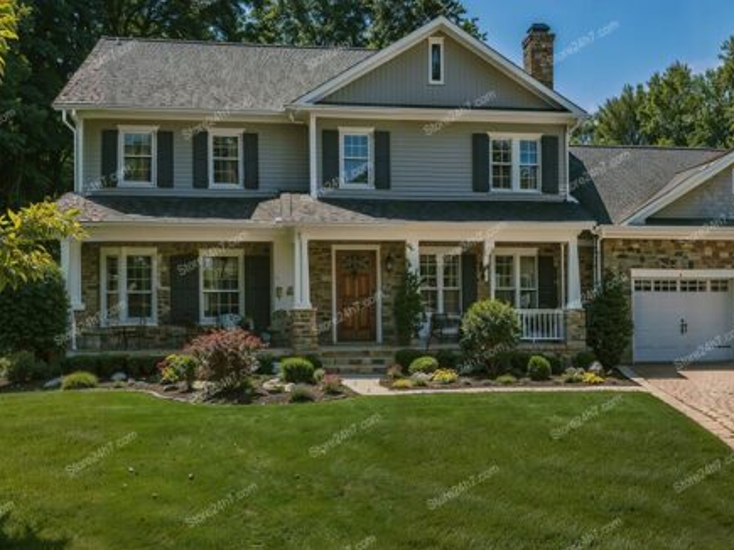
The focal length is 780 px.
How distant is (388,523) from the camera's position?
7.18 m

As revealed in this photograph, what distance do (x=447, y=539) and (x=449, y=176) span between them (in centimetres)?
1275

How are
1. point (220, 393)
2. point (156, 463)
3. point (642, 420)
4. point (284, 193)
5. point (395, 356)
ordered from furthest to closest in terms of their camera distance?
point (284, 193)
point (395, 356)
point (220, 393)
point (642, 420)
point (156, 463)

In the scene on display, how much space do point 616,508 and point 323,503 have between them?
289 cm

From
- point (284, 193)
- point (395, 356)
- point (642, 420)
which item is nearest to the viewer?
point (642, 420)

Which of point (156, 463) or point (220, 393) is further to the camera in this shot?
point (220, 393)

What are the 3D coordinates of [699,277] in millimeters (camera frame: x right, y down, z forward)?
(7819, 59, 17932)

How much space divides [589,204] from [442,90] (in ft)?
14.9

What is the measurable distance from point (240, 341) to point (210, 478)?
13.4 feet

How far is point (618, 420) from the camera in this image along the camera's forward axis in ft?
33.0

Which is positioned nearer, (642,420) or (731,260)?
(642,420)

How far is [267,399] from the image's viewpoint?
1178 centimetres

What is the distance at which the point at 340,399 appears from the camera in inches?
463

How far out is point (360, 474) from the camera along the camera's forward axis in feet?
26.8

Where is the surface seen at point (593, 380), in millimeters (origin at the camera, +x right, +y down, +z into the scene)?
(4161, 1939, 14096)

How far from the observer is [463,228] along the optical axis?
16649 millimetres

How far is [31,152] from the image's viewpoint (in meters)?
26.8

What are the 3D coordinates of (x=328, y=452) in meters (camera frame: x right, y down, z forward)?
(-0.43, 2.00, 8.74)

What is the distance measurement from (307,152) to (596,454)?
478 inches

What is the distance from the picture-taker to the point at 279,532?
275 inches

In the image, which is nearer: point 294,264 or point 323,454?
point 323,454

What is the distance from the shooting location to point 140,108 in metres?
17.9

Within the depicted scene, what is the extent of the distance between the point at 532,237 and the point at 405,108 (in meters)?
4.23
